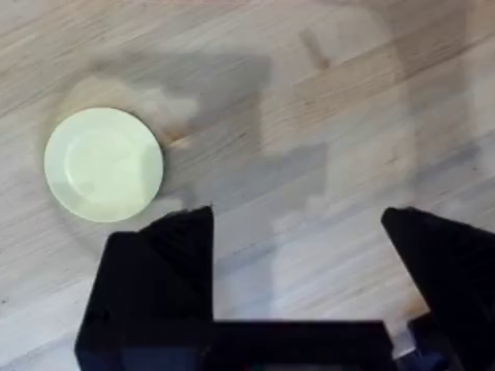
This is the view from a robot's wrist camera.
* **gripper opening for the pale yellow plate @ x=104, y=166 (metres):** 0.12
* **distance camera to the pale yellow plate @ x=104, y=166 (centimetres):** 38
